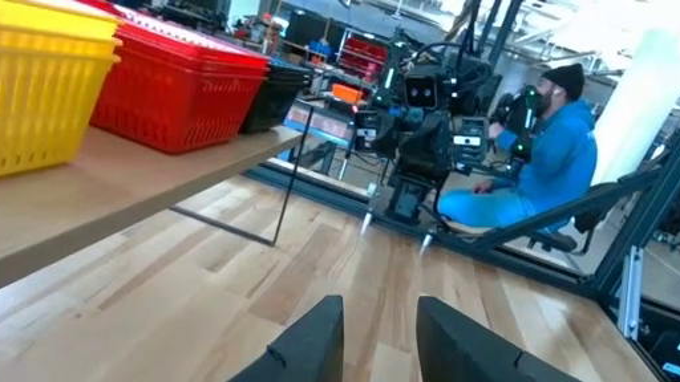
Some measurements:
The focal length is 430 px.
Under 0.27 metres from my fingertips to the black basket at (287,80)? No.
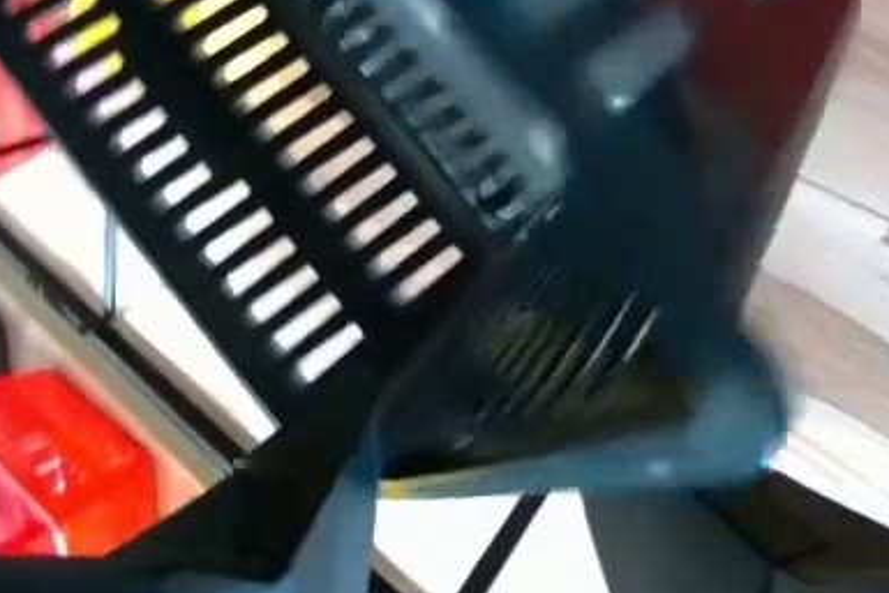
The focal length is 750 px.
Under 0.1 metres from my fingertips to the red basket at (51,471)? No.
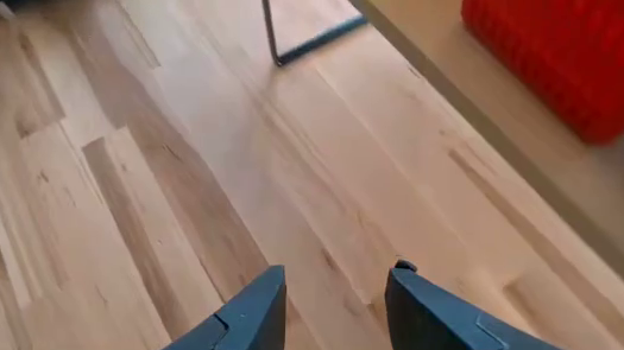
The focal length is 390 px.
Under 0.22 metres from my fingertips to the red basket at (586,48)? Yes.
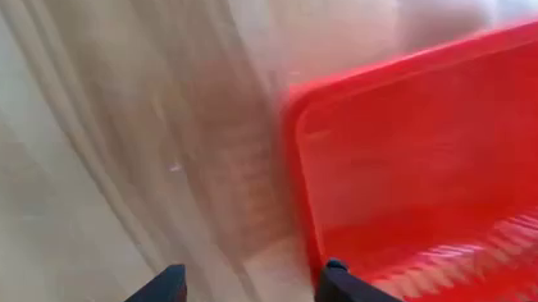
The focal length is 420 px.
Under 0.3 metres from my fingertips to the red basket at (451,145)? Yes.
